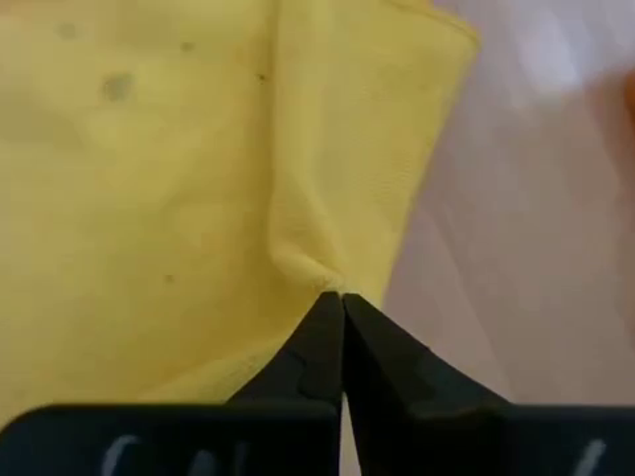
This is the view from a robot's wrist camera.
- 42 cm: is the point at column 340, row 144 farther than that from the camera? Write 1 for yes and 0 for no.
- 0
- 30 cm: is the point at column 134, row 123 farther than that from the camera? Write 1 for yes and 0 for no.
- 0
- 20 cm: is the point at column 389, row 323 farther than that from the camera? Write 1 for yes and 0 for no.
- 0
